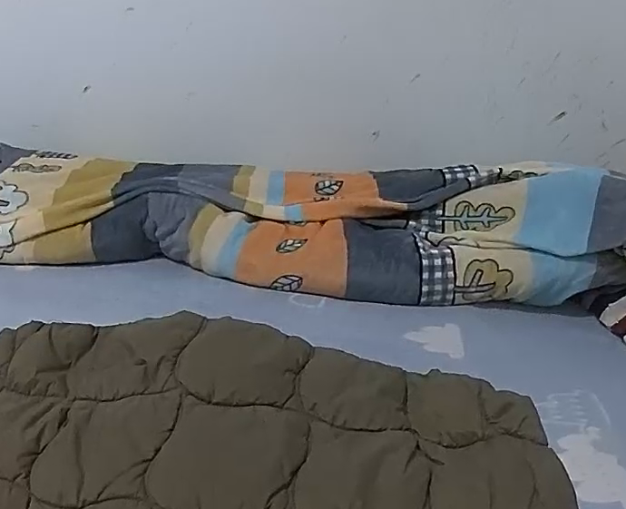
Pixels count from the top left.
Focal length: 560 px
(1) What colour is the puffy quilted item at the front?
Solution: It is a dark olive brown.
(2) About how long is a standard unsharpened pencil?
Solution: A standard unsharpened pencil is about 19 centimetres long.
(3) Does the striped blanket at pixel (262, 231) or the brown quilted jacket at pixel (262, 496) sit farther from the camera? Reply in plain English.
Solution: In this photo, of the striped blanket at pixel (262, 231) and the brown quilted jacket at pixel (262, 496), the more distant one is the striped blanket.
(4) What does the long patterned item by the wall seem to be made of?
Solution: It seems to be made of a soft, plush fabric.
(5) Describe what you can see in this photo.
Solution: A long, bunched-up patterned blanket lies across a bed-like surface, next to a plain wall with small dark marks on it. In front of it is a puffy quilted item with curved stitching. The sheet underneath has pale printed shapes on it.
